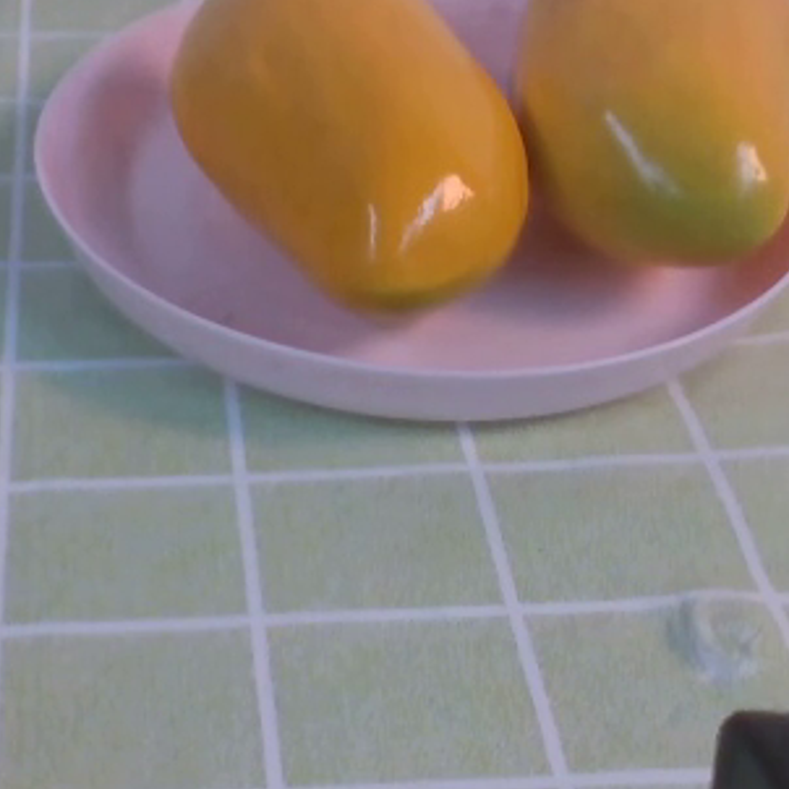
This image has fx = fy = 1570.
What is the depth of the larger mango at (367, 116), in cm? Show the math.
True size ≈ 6.3 cm
Edge pixels: (259, 225), (453, 31)
Apparent size = √((453 − 259)² + (225 − 31)²) = 274 px
Depth = focal length × true size / apparent size = 1570 × 6.3 / 274 = 36.1 cm
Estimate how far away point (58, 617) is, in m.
0.291
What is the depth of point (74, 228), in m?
0.351
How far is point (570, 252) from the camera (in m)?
0.375
